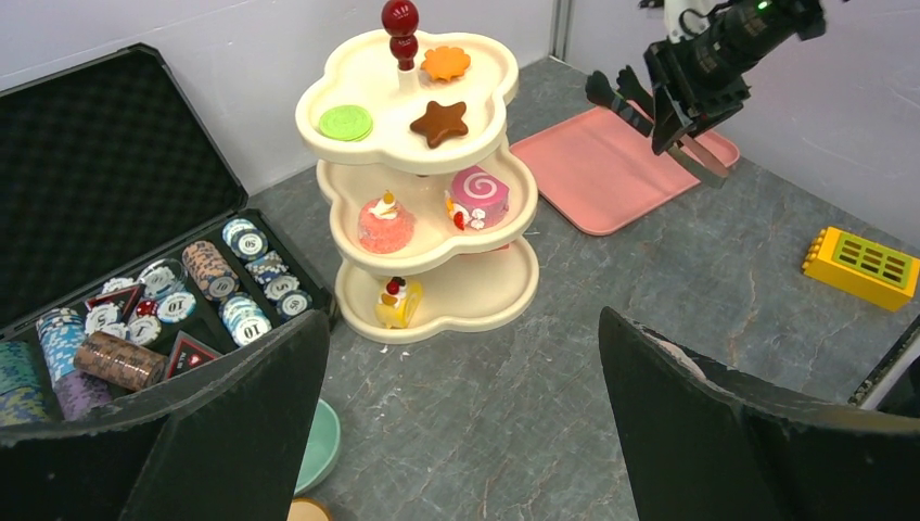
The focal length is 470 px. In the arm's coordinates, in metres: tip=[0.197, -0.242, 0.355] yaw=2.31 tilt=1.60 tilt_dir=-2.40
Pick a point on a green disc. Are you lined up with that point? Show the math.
Green disc: pixel (346, 124)
Going straight down, the gripper lands: below the picture
Gap right in the picture ~ -0.101 m
Gap up in the picture ~ 0.259 m
Picture right, in the arm's axes = (cos(yaw), sin(yaw)) = (cos(2.31), sin(2.31)) = (-0.674, 0.739)
Picture up, in the arm's axes = (-sin(yaw), cos(yaw)) = (-0.739, -0.674)
Move = gap right * picture right + gap up * picture up = -0.101 * (-0.674, 0.739) + 0.259 * (-0.739, -0.674) = (-0.123, -0.249) m
New position = tip + move = (0.197, -0.242) + (-0.123, -0.249) = (0.074, -0.491) m
Length of the move = sqrt((-0.123)**2 + (-0.249)**2) = 0.278 m
Lined up (within 0.02 m)? 0.278 >= 0.02, so no
